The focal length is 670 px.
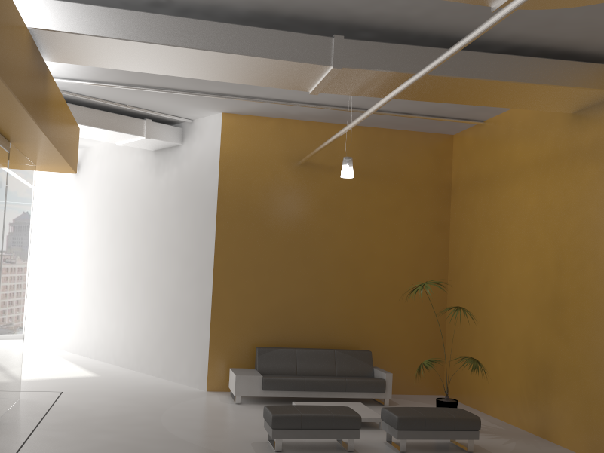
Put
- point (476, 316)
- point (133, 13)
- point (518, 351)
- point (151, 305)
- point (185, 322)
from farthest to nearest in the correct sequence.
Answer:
point (151, 305), point (185, 322), point (476, 316), point (518, 351), point (133, 13)

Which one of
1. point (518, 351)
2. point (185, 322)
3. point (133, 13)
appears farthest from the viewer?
point (185, 322)

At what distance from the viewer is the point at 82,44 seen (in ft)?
21.4

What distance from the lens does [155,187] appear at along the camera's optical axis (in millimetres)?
12273

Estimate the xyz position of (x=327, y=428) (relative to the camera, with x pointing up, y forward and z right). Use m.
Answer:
(-2.19, 7.21, 0.28)

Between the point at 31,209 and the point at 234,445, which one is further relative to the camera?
the point at 31,209

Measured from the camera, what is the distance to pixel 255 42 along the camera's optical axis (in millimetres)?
6587

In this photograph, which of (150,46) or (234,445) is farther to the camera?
(234,445)

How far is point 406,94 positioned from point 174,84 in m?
3.46

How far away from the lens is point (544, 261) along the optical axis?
8.77 metres

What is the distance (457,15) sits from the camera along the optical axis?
658cm

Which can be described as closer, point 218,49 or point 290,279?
point 218,49

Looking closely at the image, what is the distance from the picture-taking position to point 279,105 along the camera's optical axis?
10.3 metres

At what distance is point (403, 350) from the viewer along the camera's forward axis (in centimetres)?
1131

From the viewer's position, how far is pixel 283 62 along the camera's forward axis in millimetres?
6699

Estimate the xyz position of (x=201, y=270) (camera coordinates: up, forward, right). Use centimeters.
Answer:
(-73, 1094, -165)

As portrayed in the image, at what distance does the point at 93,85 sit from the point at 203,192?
98.0 inches

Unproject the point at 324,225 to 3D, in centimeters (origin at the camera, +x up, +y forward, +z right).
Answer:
(1, 1115, 37)

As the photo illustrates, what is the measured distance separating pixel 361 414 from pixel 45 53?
572 centimetres

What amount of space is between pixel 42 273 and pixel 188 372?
6.70 metres

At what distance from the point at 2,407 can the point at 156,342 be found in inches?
152

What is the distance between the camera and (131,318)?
41.1ft

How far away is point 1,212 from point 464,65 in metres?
5.34
